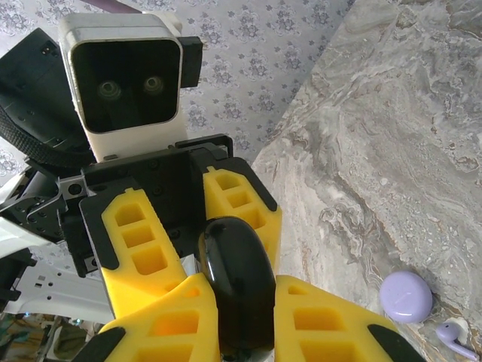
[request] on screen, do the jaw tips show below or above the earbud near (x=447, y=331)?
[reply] In the picture, the jaw tips are above the earbud near (x=447, y=331).
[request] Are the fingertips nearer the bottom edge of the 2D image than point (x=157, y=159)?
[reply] Yes.
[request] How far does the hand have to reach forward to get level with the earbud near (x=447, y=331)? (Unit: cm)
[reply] Estimated 10.3 centimetres.
